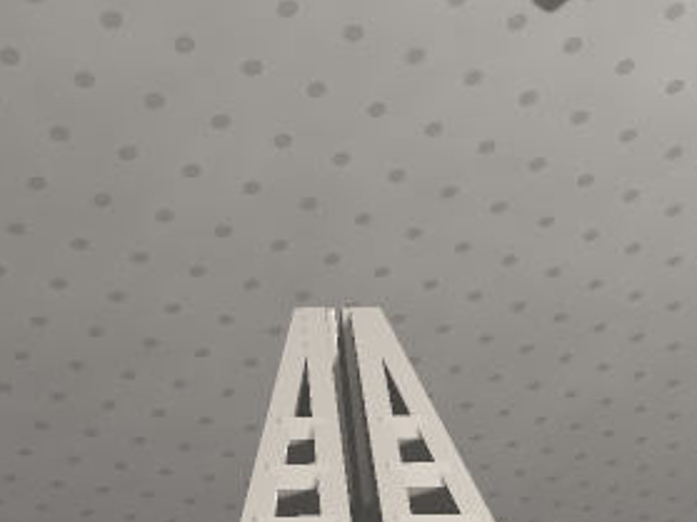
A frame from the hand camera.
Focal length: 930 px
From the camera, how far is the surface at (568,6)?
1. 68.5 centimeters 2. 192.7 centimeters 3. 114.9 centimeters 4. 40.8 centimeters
4
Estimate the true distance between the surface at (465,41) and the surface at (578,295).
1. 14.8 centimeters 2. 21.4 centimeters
2
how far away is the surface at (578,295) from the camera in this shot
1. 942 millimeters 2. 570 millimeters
2
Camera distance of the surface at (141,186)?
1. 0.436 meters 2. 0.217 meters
1
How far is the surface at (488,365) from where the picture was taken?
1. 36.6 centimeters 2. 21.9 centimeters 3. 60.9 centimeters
3
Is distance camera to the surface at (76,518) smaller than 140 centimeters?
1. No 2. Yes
2
